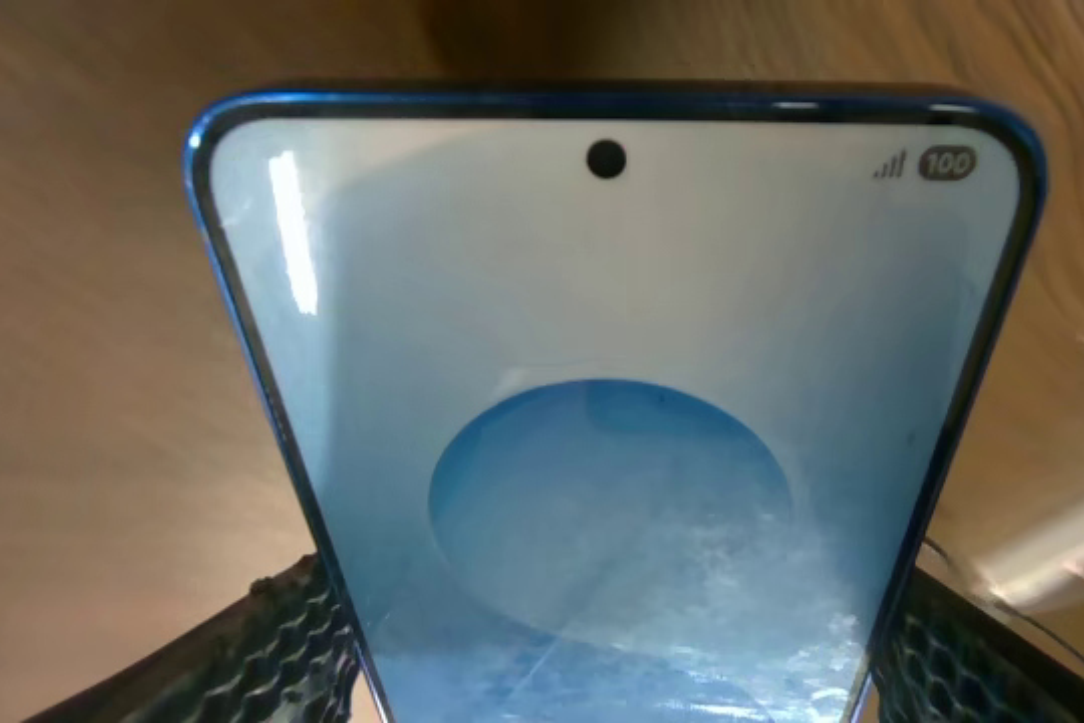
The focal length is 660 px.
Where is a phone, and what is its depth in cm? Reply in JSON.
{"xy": [619, 308], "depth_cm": 6.1}
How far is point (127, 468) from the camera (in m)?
0.118
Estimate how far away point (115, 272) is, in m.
0.089
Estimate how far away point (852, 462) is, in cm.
7.0
